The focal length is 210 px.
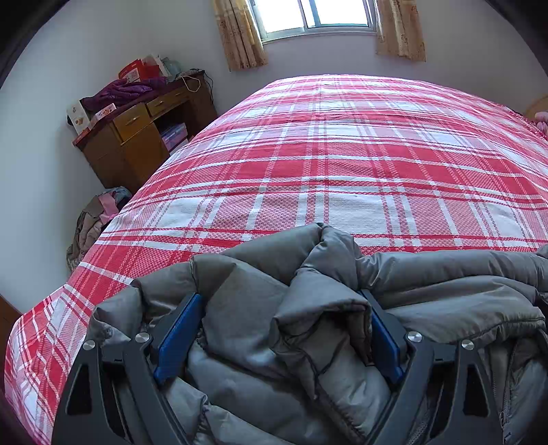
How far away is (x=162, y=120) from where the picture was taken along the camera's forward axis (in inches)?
49.95

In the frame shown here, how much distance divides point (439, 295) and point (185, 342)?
0.455 ft

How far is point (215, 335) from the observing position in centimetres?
9.7

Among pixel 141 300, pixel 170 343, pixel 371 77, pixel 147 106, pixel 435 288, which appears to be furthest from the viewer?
pixel 147 106

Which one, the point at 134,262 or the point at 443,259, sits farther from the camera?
the point at 134,262

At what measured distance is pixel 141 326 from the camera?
0.367 feet

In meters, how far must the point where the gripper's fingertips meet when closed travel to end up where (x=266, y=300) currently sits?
0.029

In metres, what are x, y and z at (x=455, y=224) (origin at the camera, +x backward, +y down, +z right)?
(-0.116, -0.008, 0.137)

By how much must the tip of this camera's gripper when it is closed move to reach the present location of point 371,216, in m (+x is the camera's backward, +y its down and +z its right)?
(-0.009, -0.048, 0.070)

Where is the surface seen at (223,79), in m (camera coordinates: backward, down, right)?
(-1.429, -1.366, -0.443)

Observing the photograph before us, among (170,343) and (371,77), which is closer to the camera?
(170,343)

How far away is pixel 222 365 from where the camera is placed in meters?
0.087

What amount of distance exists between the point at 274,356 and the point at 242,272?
0.047m

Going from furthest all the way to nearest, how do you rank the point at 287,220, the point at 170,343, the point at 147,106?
the point at 147,106 > the point at 287,220 > the point at 170,343

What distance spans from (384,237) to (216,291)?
11.0 cm

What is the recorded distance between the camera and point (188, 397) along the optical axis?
0.063 meters

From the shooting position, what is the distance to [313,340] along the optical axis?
82 millimetres

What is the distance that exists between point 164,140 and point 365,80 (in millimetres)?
1292

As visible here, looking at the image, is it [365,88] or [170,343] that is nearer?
[170,343]

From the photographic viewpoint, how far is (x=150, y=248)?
0.573ft

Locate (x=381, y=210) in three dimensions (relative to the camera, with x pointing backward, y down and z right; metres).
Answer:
(-0.142, -0.019, 0.080)

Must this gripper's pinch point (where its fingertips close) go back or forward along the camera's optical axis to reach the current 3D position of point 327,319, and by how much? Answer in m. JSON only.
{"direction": "back", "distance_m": 0.044}

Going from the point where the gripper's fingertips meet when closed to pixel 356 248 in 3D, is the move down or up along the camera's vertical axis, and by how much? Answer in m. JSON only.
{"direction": "up", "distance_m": 0.028}

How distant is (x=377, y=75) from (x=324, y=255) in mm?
1772

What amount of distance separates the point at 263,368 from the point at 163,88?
1.623 metres

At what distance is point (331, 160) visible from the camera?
19.9 cm

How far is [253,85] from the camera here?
57.00 inches
